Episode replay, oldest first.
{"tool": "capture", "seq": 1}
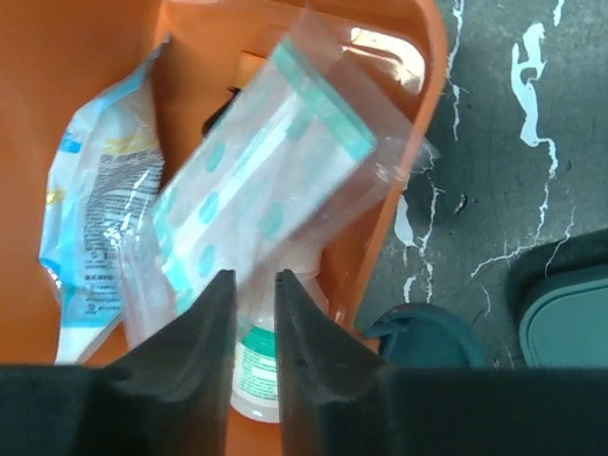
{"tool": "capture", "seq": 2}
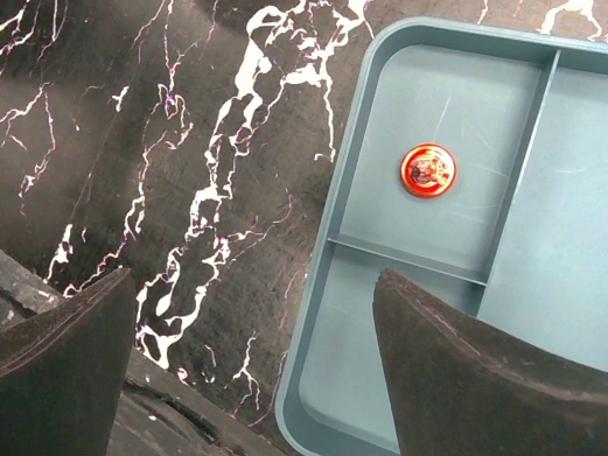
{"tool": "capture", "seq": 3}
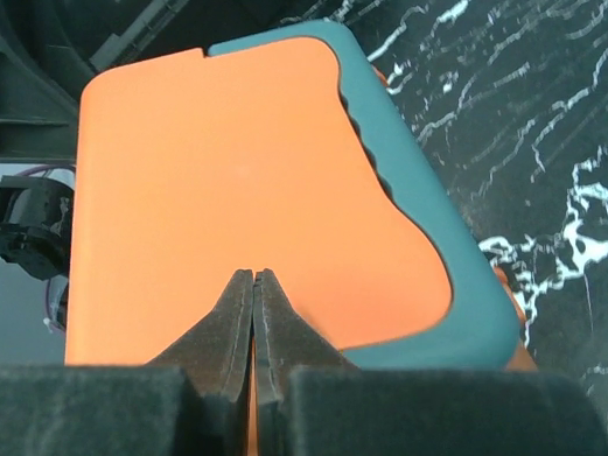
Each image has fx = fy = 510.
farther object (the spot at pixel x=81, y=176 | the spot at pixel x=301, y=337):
the spot at pixel x=81, y=176
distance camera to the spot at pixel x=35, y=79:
262 millimeters
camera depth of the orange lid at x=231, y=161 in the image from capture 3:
215 millimeters
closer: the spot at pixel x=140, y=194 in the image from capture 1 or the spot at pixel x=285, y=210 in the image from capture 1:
the spot at pixel x=285, y=210 in the image from capture 1
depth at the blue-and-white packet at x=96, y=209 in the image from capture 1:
239 millimeters
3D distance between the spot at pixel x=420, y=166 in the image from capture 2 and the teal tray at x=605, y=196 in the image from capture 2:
82 millimeters
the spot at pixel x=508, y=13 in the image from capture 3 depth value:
417 millimeters
